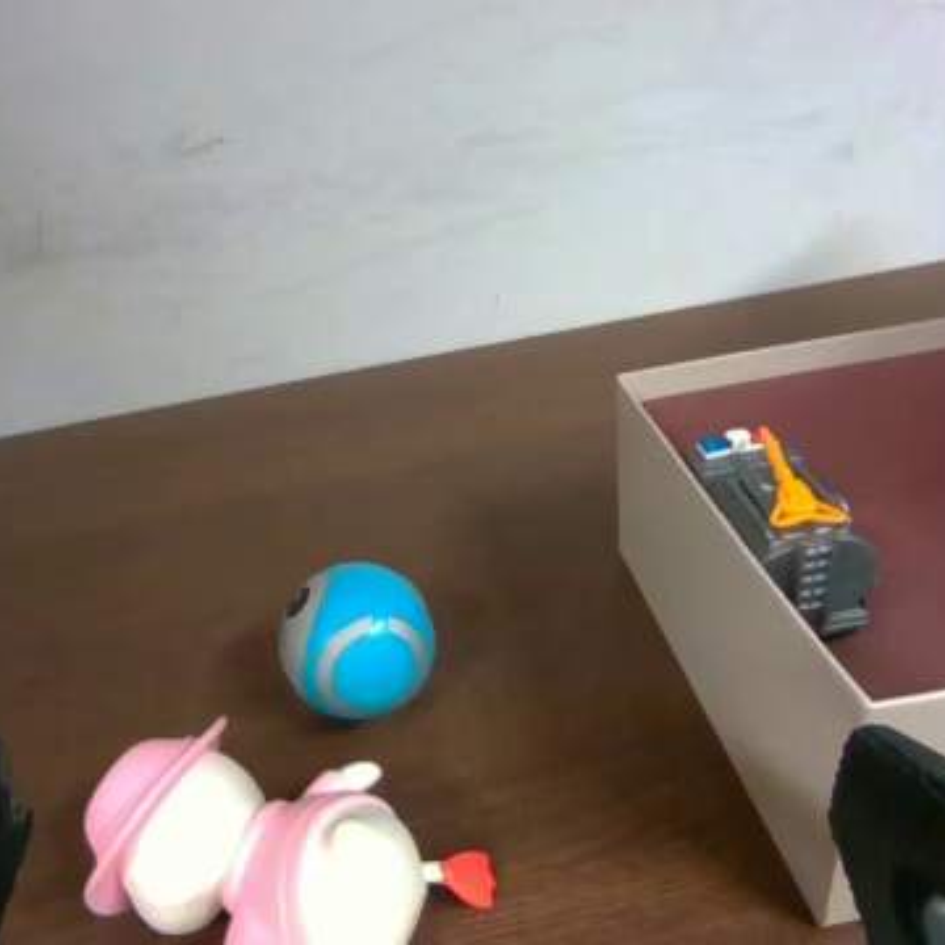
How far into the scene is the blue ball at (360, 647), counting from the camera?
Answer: I'd estimate 0.302 meters.
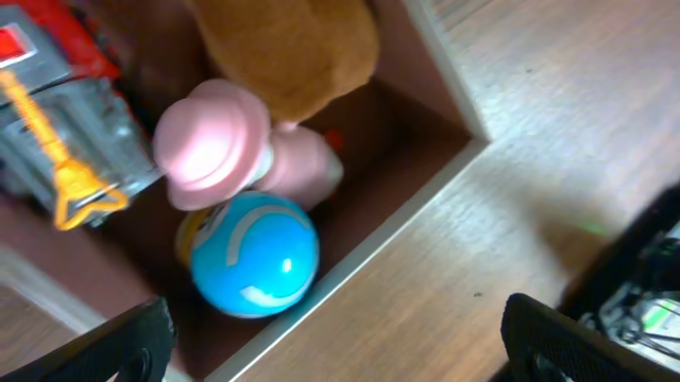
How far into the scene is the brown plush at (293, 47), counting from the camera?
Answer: I'd estimate 0.152 meters.
